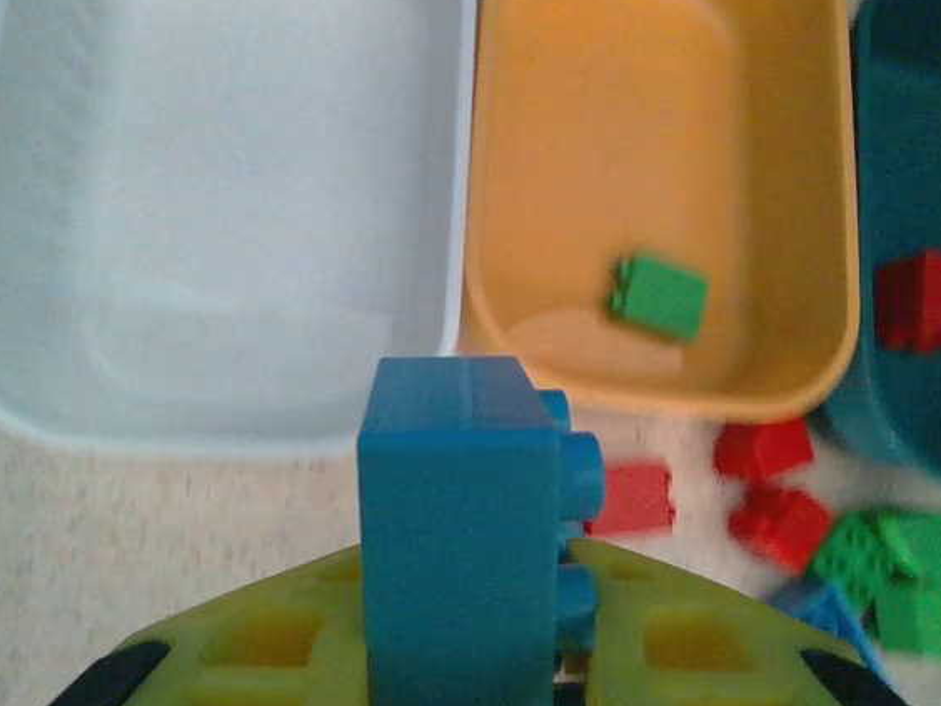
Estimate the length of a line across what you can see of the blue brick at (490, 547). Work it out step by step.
Actual size ≈ 1.8 cm
Endpoints: (362, 547), (564, 547)
Size in the image = 564 − 362 = 202 px
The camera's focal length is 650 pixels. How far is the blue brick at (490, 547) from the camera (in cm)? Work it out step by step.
Distance from the camera = focal length × actual size / size in the image = 650 × 1.8 / 202 = 5.8 cm
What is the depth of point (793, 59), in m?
0.307
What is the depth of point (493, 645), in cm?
5.8
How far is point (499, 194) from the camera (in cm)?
30.3
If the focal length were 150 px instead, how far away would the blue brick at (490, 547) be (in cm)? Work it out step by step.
Distance from the camera = focal length × actual size / size in the image = 150 × 1.8 / 202 = 1.3 cm
